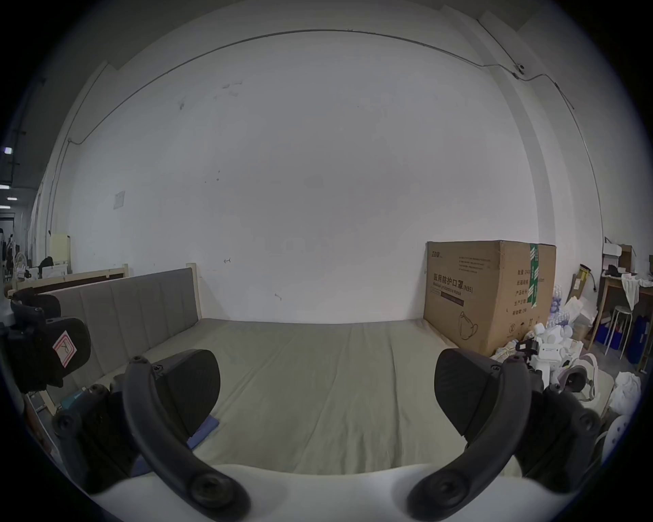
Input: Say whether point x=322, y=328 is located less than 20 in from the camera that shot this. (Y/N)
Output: N.
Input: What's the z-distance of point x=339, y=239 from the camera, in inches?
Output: 43.4
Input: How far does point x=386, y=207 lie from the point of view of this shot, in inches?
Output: 42.6
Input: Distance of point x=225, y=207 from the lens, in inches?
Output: 43.1
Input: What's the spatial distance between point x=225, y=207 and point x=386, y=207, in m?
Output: 0.998
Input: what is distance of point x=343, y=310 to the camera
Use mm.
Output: 1133
